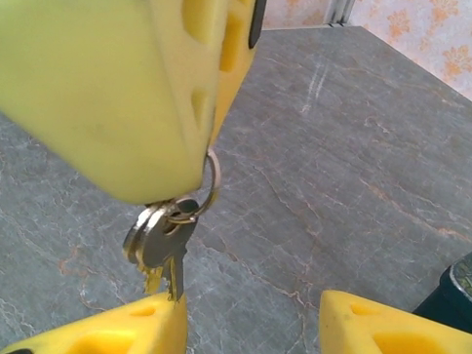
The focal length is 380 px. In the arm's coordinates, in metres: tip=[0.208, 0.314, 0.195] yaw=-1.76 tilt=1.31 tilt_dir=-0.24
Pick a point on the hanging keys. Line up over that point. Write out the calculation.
Hanging keys: pixel (164, 245)
Going straight down, the gripper lands: below the picture
Error right in the picture ≈ -0.021 m
Error up in the picture ≈ -0.005 m (as if seen from straight overhead; perspective puts the point's pixel above the landing spot)
Picture right, in the arm's axes = (cos(yaw), sin(yaw)) = (cos(-1.76), sin(-1.76)) = (-0.188, -0.982)
Picture up, in the arm's axes = (-sin(yaw), cos(yaw)) = (0.982, -0.188)
Move = error right × picture right + error up × picture up = -0.021 × (-0.188, -0.982) + (-0.005) × (0.982, -0.188) = (-0.001, 0.022) m
Target = tip + move = (0.208, 0.314) + (-0.001, 0.022) = (0.207, 0.336) m
Length of the move = √((-0.001)² + 0.022²) = 0.022 m
Lined up before moving (within 0.02 m)? 0.022 ≥ 0.02, so no
